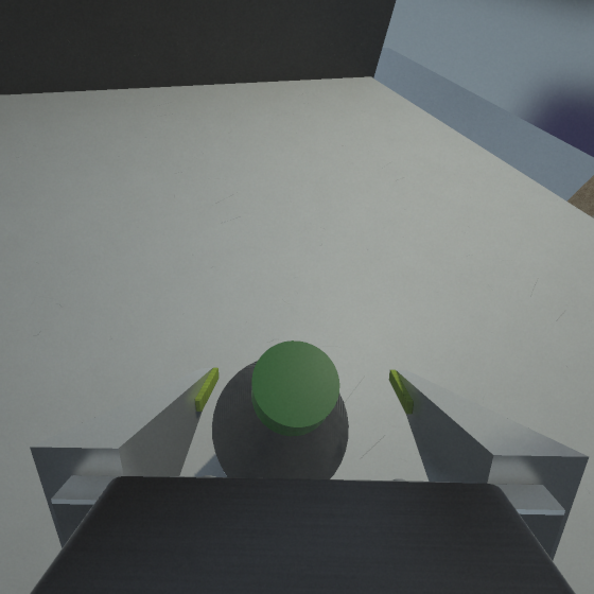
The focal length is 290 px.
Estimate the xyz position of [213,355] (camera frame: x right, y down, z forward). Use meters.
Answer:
(-0.080, 0.056, 0.280)

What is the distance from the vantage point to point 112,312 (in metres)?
0.292

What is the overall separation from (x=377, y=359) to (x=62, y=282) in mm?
337

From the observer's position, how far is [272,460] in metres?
0.112

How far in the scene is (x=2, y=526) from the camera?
0.627 feet

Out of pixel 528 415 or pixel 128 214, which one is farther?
pixel 128 214

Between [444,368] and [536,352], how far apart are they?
0.122m

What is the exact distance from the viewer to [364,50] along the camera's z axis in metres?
0.770

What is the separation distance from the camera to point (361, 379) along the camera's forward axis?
0.286 metres

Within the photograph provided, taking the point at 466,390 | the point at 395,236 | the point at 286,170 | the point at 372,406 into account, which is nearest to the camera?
the point at 372,406

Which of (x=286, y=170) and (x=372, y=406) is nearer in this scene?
(x=372, y=406)

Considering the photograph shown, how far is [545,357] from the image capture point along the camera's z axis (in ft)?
1.084

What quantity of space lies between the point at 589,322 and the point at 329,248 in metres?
0.343

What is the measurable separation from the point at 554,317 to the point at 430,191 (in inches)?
10.59

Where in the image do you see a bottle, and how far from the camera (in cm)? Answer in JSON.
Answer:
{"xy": [287, 408], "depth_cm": 9.3}

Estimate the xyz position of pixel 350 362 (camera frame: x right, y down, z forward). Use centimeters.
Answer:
(5.4, 6.6, 29.5)

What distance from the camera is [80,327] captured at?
27.9 cm

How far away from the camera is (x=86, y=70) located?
53.9cm
